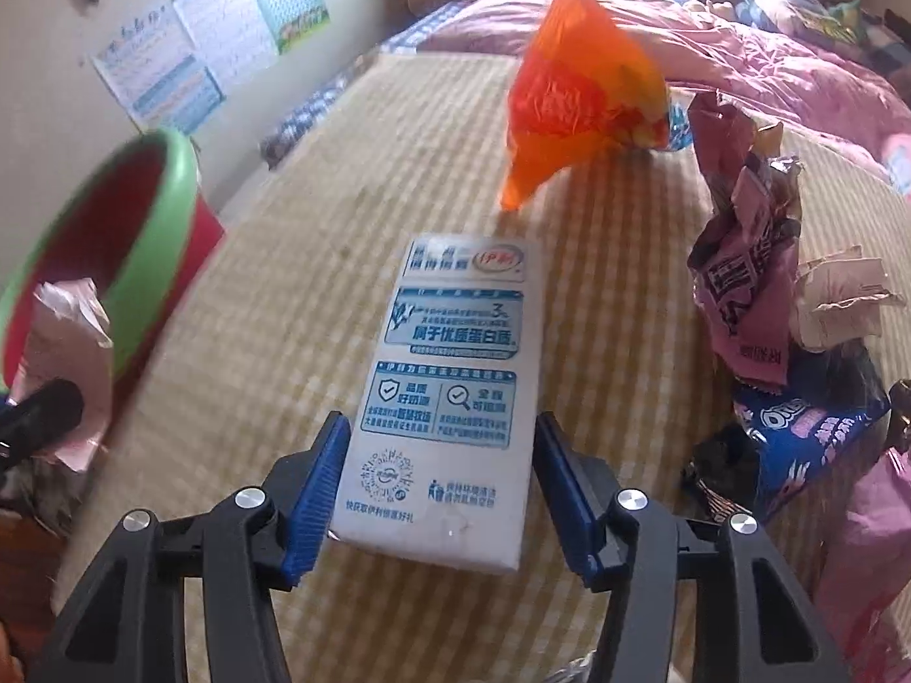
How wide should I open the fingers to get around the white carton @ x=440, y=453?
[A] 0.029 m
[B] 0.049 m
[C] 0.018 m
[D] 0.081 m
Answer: B
